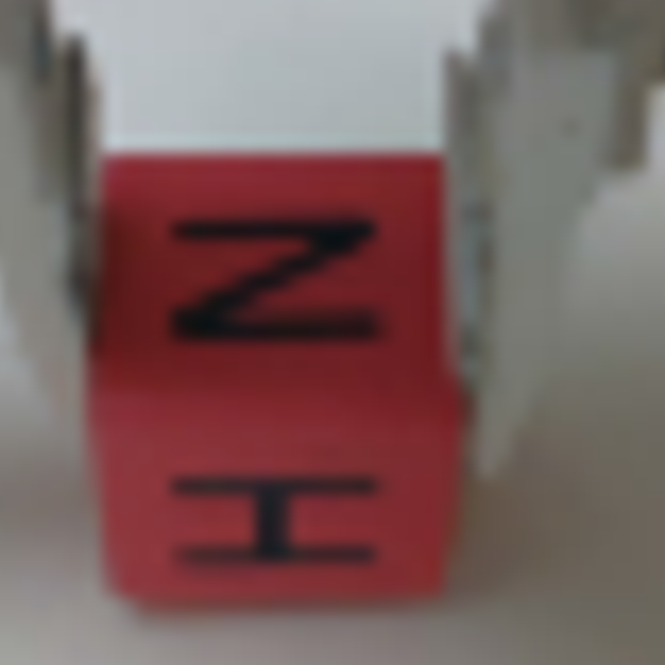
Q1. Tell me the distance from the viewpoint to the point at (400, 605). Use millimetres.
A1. About 198 millimetres.

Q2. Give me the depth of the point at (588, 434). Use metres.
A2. About 0.211 metres.

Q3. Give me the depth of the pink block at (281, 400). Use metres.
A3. About 0.191 metres.

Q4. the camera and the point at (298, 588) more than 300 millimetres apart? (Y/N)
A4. N.

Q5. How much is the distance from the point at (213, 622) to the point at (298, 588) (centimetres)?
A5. About 1.0 centimetres.

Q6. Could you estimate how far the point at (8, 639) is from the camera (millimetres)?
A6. About 196 millimetres.

